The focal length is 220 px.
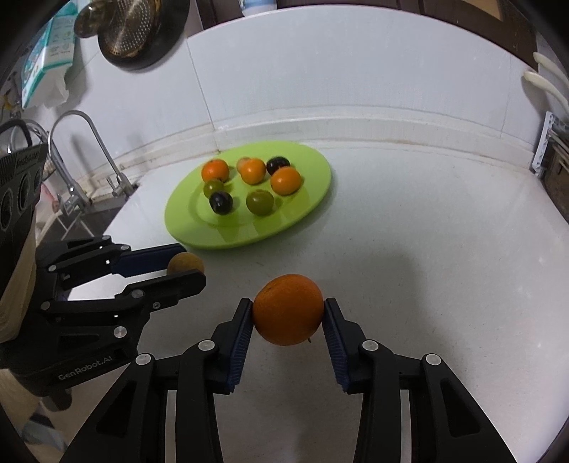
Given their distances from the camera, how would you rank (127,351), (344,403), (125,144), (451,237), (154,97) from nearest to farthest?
(127,351), (344,403), (451,237), (154,97), (125,144)

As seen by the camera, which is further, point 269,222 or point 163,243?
point 163,243

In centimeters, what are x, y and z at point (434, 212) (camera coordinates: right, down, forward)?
(16.7, -3.6, 20.7)

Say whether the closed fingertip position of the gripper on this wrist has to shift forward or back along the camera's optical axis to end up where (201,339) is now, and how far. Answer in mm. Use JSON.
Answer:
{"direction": "forward", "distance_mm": 31}

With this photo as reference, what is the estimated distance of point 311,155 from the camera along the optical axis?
279mm

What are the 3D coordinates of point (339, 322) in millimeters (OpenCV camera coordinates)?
(23, 34, 90)

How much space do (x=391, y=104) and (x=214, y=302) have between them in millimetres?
384

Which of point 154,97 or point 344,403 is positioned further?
point 154,97

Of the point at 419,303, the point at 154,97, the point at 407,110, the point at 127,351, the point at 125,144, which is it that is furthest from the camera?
the point at 125,144

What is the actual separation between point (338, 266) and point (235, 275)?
0.308ft

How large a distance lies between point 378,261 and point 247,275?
118mm

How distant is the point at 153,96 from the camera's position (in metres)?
0.30

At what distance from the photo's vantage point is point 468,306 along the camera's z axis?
0.14m

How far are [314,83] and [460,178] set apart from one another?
0.886ft

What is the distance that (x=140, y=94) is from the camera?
0.971ft

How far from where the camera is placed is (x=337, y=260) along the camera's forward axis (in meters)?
0.19

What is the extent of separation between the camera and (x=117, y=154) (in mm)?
419

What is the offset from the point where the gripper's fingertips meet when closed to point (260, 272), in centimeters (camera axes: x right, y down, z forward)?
(-2.5, -1.1, 6.6)

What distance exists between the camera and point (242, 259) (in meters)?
0.21

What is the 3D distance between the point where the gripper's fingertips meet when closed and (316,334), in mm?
42

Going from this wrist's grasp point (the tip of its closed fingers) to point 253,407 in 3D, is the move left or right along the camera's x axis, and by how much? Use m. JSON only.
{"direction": "left", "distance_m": 0.025}

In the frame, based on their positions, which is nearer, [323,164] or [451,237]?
[451,237]

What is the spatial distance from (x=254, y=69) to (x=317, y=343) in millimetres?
384

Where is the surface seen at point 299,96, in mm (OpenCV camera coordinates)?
(20, -244, 303)

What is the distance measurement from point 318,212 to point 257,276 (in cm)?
9.6

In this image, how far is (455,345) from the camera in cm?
11.9

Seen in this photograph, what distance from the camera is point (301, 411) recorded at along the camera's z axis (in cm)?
11.6
